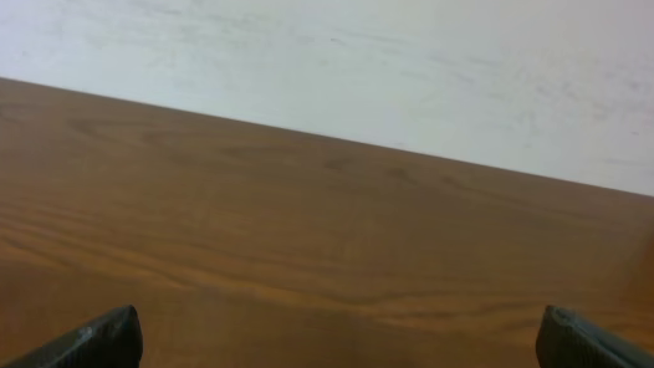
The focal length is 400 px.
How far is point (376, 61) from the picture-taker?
1.832ft

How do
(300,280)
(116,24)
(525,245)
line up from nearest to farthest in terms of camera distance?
1. (300,280)
2. (525,245)
3. (116,24)

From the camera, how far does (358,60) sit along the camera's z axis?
56.0 centimetres

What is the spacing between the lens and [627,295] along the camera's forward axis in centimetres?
39.5

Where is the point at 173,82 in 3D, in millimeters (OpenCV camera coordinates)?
(-225, -149, 599)

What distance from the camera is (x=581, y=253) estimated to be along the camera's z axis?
1.473 feet

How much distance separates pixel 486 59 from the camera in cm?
54.4

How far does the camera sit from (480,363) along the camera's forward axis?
0.297 m

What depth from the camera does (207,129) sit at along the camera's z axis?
56.8 centimetres

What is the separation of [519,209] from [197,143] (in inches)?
16.75

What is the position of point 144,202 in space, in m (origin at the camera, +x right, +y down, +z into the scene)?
(-0.180, 0.018, 0.403)

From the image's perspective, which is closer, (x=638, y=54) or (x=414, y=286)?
(x=414, y=286)

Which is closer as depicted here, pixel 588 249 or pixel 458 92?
pixel 588 249

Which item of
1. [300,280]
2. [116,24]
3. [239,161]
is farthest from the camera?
[116,24]

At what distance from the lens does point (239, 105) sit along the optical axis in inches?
23.86

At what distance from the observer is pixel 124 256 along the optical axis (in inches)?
13.21

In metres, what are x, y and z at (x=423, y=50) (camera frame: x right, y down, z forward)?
(0.131, -0.181, 0.546)

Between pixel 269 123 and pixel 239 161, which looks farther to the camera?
pixel 269 123

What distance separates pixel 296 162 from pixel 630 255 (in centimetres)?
41.8

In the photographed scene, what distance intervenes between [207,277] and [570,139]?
1.789 ft

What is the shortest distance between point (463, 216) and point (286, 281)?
0.792ft

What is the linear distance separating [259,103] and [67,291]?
1.231ft

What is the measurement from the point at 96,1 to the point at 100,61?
81mm
